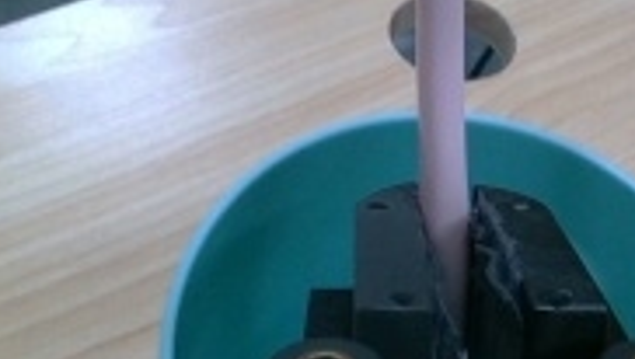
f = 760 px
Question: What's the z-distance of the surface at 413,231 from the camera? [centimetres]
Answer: 9.4 centimetres from the camera.

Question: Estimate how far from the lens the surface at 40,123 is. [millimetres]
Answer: Depth: 261 millimetres.

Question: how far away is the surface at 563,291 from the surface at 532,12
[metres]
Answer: The distance is about 0.256 metres.

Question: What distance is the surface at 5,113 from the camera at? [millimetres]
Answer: Looks like 263 millimetres.

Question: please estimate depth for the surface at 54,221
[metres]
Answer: I'd say 0.237 metres.

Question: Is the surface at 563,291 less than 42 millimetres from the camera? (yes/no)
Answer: no

